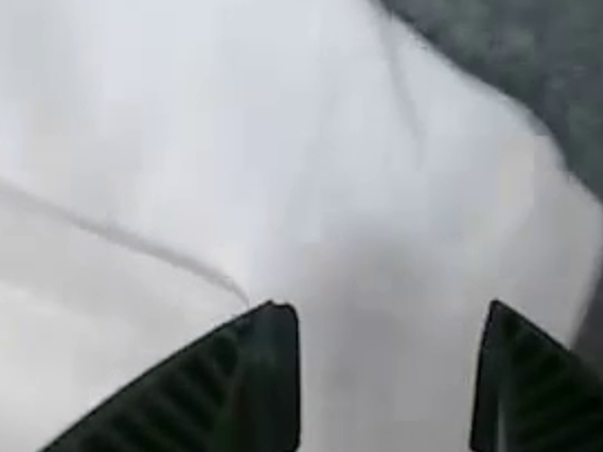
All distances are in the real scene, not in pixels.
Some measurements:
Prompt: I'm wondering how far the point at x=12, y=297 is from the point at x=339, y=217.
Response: 5.6 centimeters.

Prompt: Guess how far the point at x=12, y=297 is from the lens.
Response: 16.9 centimeters.

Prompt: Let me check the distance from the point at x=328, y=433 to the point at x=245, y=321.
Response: 6.4 centimeters.

